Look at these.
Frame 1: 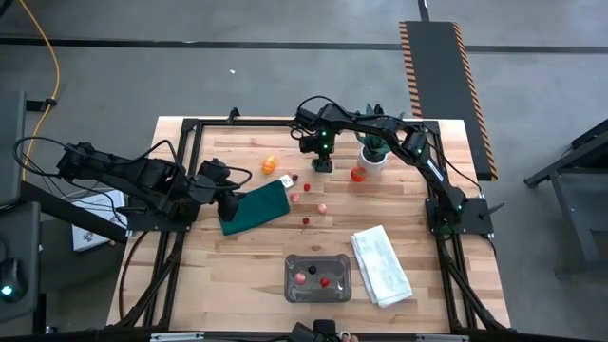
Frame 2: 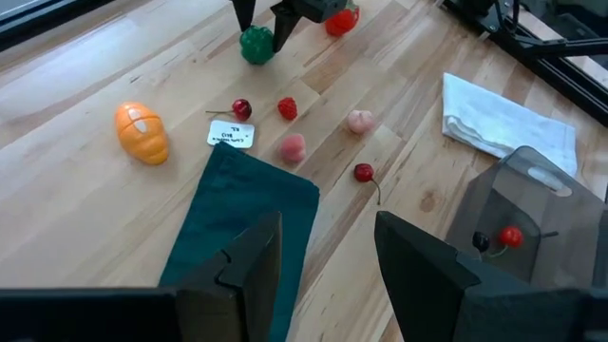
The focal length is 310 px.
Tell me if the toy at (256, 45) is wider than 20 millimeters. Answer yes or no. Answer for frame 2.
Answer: yes
